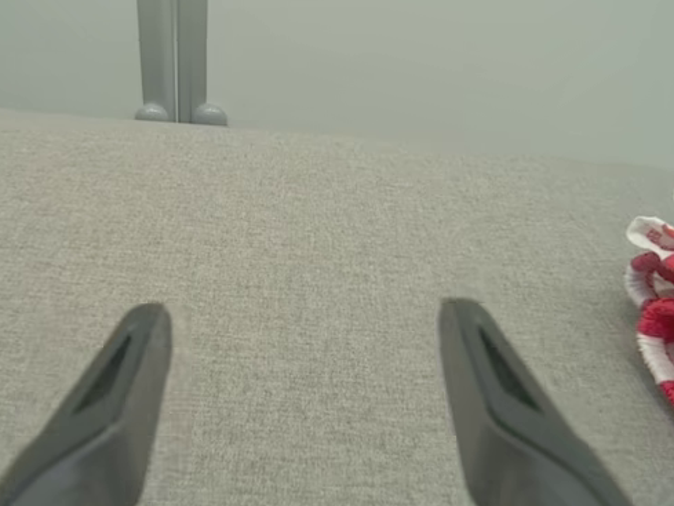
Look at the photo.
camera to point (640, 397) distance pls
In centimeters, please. Approx. 26.0 centimetres.
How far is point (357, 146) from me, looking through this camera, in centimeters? Approx. 41.5 centimetres.
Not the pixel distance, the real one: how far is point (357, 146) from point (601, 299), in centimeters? Approx. 17.0 centimetres.
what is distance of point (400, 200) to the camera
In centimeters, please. Approx. 36.1 centimetres.
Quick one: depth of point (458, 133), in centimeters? Approx. 77.6 centimetres.
